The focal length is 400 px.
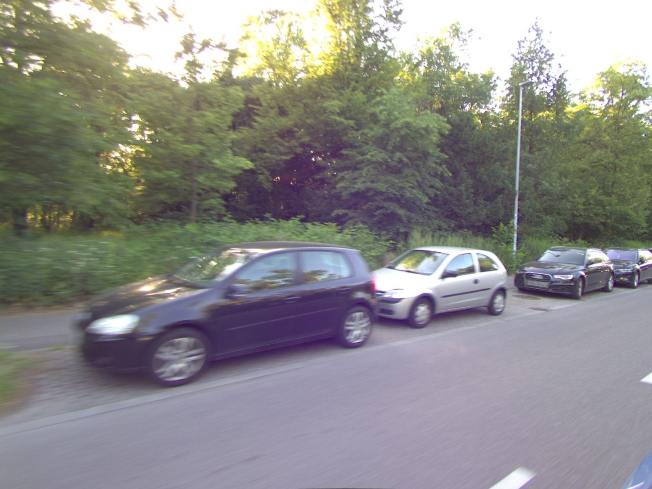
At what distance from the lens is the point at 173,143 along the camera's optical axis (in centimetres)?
1081

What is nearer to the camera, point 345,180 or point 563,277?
point 563,277

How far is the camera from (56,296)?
792cm

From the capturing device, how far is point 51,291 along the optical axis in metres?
7.97

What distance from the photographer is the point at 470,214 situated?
58.9ft

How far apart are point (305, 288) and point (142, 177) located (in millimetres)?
7918

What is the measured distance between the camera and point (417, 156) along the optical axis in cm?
1655

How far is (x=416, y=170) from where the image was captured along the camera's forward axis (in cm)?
1794

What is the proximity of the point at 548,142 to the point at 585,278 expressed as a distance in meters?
16.4

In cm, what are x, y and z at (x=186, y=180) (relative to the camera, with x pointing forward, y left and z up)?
(1302, 440, 194)

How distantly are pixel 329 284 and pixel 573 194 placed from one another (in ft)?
97.4

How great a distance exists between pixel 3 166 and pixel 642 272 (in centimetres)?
1923

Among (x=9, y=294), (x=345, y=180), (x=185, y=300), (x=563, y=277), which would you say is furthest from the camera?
(x=345, y=180)

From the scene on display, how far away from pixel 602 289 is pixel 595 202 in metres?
17.4

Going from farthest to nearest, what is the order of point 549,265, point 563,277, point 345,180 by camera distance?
point 345,180 > point 549,265 > point 563,277

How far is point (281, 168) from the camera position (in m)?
22.3

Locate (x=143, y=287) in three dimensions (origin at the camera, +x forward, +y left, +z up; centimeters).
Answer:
(493, 216, -49)

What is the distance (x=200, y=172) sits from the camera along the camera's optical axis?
12010 mm

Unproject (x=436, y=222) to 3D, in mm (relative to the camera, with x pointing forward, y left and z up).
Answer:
(16501, -4586, 872)

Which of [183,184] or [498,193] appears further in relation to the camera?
[498,193]

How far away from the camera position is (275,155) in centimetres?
1809

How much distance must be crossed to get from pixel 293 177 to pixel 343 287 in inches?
828

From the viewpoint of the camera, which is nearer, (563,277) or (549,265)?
(563,277)
